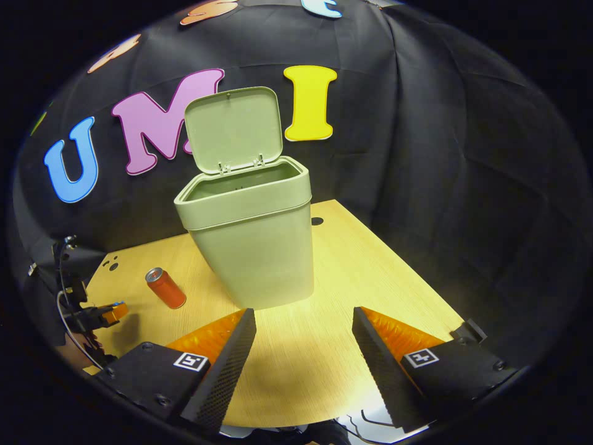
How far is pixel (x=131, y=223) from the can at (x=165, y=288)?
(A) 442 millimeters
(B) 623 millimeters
A
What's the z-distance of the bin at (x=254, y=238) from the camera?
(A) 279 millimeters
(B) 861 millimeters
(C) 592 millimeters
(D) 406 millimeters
A
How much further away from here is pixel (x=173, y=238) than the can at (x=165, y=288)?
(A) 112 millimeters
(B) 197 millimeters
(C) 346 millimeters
C
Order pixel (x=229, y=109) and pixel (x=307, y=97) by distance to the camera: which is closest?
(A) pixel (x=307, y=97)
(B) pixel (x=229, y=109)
B
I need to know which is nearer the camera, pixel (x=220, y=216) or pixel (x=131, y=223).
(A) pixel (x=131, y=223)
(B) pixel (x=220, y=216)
B
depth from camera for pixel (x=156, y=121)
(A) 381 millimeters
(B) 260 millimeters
A
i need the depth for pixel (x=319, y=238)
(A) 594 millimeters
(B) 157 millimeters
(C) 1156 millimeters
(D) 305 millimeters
A
